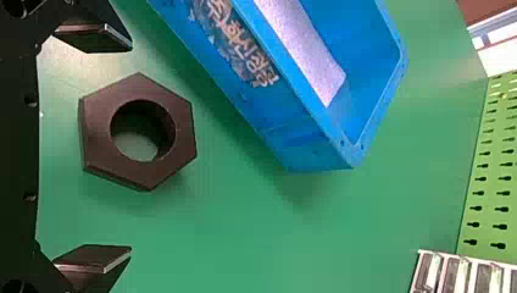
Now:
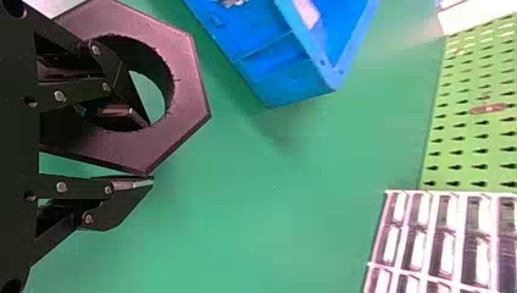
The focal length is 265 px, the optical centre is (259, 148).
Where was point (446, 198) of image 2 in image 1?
[487, 268]
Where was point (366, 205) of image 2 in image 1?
[394, 267]
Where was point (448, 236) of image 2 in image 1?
out of view
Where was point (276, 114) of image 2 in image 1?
[298, 177]
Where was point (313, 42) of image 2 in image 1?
[334, 122]
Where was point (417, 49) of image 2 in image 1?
[454, 95]
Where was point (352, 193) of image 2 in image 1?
[379, 254]
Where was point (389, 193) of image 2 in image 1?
[422, 254]
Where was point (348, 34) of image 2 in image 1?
[371, 106]
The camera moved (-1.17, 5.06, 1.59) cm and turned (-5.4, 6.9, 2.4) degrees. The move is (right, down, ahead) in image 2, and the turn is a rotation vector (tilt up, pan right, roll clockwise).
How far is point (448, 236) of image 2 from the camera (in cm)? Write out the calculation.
Match in image 1: out of view, so can't triangulate
Depth ≈ 43.2 cm
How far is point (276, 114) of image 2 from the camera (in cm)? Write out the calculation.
Match in image 1: (298, 177)
Lens distortion: small
Without the rotation = (298, 177) rotated by (5.4, -6.9, -2.4) degrees = (266, 151)
Parallax in y = 151 - 114 = 37 px
Pixels from centre = 151 - 148 = 3 px
Depth = (focal length × move down - pixels from centre × move ahead) / parallax = (265 × 5.06 - 3 × 1.59) / 37 = (1340.9 - 4.77) / 37 = 1336.13 / 37 = 36.1 cm
